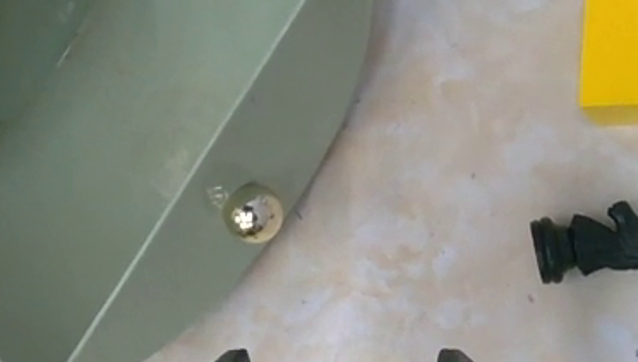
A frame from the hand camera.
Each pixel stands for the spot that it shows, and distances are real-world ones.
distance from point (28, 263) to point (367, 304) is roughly 15.6 cm
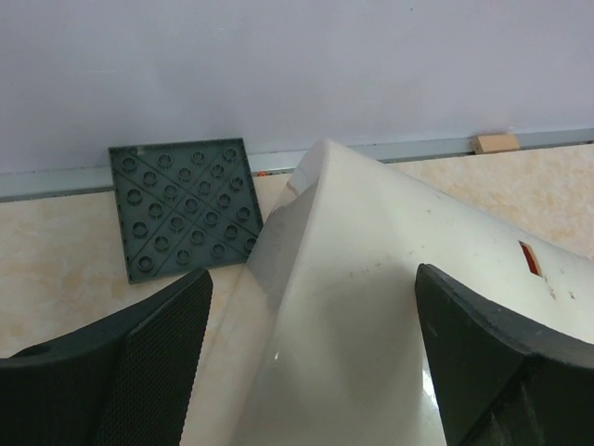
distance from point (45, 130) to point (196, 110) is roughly 12.1 cm
